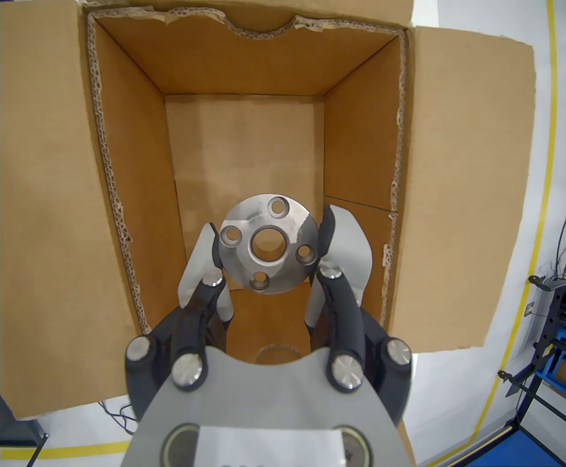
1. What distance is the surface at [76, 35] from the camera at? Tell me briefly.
Measured from the camera, the surface at [76, 35] is 4.5 inches away.
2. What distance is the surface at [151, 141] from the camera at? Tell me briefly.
Measured from the camera, the surface at [151, 141] is 8.4 inches away.
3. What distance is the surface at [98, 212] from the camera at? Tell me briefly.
Measured from the camera, the surface at [98, 212] is 5.5 inches away.
